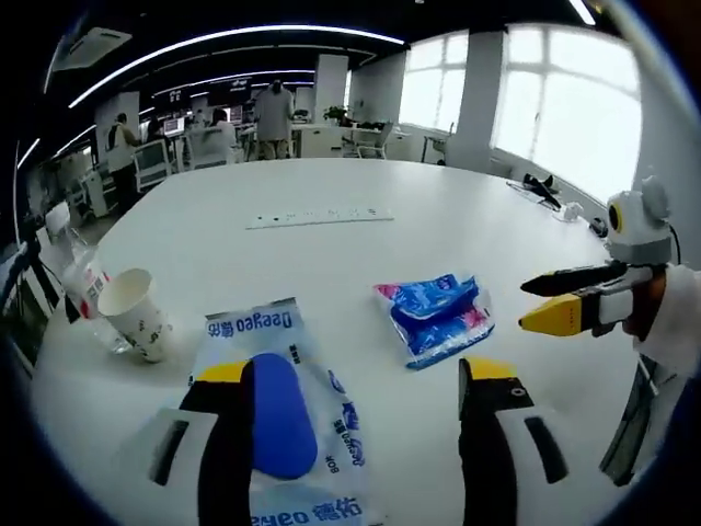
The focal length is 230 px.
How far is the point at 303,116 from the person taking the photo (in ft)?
15.842

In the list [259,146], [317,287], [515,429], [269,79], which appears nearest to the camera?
[515,429]

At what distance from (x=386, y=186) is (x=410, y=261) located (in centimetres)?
36.5

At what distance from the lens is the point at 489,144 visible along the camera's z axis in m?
2.164

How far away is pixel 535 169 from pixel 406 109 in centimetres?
292.3

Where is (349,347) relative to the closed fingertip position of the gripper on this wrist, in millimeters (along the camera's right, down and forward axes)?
(-5, 35, 94)

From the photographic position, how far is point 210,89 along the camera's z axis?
1.927m

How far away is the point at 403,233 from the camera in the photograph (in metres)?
0.417

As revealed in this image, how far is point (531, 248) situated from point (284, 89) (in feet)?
8.958

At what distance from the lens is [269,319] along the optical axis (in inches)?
8.16

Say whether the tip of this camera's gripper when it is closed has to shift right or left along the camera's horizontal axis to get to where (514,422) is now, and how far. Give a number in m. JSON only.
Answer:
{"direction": "right", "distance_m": 0.054}

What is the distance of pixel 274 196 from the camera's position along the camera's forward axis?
1.691 feet

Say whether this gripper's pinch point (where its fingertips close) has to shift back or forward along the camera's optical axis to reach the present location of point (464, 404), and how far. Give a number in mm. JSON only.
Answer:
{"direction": "back", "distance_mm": 51}

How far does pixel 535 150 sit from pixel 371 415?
267.3 centimetres

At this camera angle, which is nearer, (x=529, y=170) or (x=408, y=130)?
(x=529, y=170)

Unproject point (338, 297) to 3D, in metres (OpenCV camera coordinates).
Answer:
(-0.022, 0.043, 0.274)

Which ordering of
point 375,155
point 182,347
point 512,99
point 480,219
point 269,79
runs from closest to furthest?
point 182,347 → point 480,219 → point 512,99 → point 375,155 → point 269,79

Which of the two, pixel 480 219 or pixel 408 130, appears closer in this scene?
pixel 480 219

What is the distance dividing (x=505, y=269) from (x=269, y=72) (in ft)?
20.938

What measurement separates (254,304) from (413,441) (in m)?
0.219

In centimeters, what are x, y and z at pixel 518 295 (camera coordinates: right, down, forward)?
(25.8, 5.4, 30.3)

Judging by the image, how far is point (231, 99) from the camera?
2.143 m

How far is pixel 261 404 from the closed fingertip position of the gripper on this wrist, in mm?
89

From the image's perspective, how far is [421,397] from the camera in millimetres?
178

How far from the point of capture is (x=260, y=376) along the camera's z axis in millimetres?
158

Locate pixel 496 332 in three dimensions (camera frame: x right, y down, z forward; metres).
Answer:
(0.174, 0.089, 0.242)

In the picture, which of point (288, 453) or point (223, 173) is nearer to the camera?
point (288, 453)
